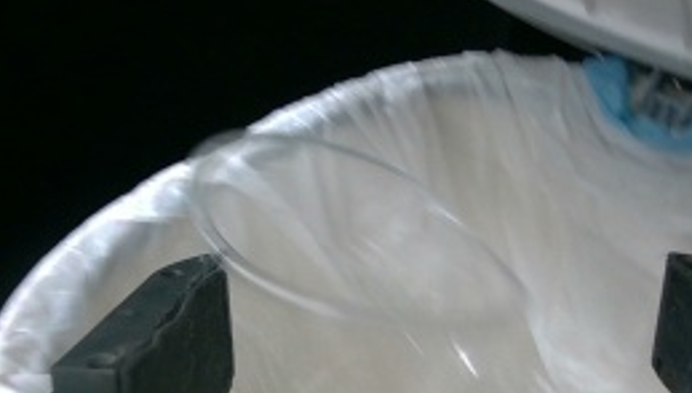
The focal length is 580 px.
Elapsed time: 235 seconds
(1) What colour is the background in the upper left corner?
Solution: Black
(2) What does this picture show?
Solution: A clear, round-rimmed plastic item, blurred by motion, is over a bin lined with a thin white bag, with dark gripper fingers at the edges.
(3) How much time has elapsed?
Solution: The elapsed time is 235 seconds.
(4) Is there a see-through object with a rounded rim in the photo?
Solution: Yes, there is a see-through object with a rounded rim.
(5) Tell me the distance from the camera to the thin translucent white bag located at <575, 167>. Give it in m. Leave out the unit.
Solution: 0.190
